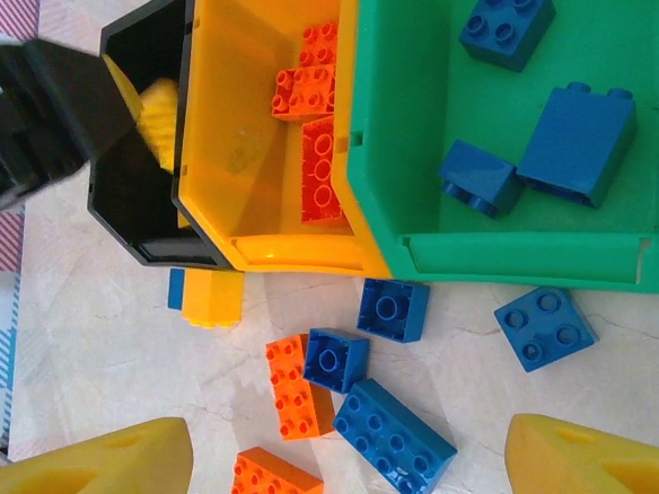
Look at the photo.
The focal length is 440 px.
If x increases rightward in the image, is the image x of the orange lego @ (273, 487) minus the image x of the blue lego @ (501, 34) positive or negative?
Negative

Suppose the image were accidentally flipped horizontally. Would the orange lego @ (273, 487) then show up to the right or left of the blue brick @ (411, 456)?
Right

